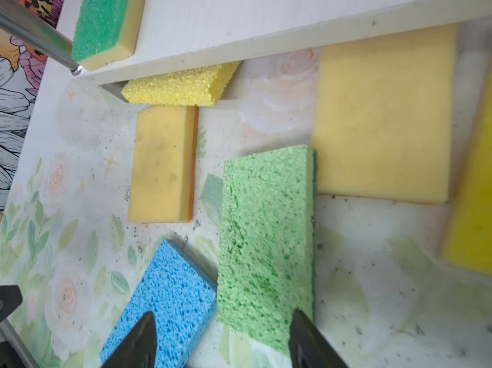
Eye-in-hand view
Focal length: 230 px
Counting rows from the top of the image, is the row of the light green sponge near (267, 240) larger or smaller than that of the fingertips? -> Smaller
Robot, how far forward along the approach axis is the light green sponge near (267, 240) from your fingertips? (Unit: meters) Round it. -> About 0.06 m
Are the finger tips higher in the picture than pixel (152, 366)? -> Yes
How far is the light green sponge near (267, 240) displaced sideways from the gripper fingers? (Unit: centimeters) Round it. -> Right: 3 cm
